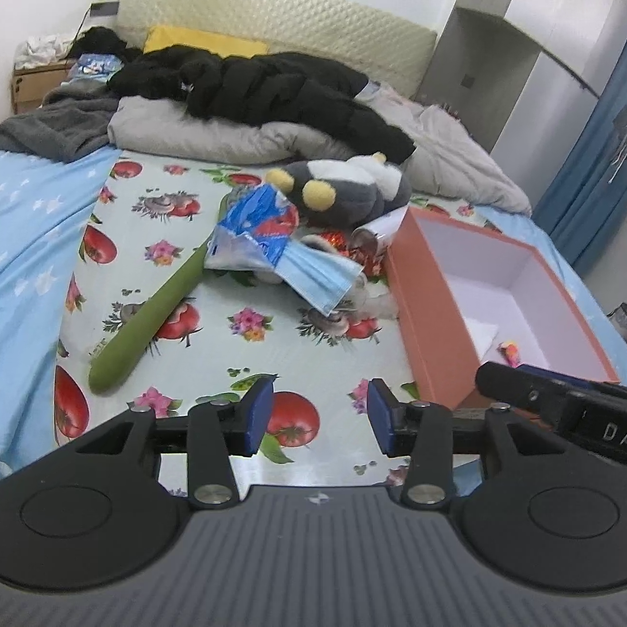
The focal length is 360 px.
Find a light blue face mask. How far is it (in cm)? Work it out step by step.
Position in the image: (322, 277)
Endpoints: (282, 254), (346, 292)
Span in pixels = √((346 − 282)² + (292 − 254)²) = 74 px
True span ≈ 10.0 cm
Depth = focal length × true span ÷ span in pixels = 360 × 10.0 ÷ 74 = 48.6 cm
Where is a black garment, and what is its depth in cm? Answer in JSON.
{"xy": [298, 88], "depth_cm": 76.2}
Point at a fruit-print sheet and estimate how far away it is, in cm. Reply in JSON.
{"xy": [239, 329], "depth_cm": 45.2}
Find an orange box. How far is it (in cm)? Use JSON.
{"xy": [518, 307], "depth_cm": 67.0}
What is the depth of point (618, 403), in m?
0.10
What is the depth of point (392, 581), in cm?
3.8
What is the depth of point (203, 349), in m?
0.41
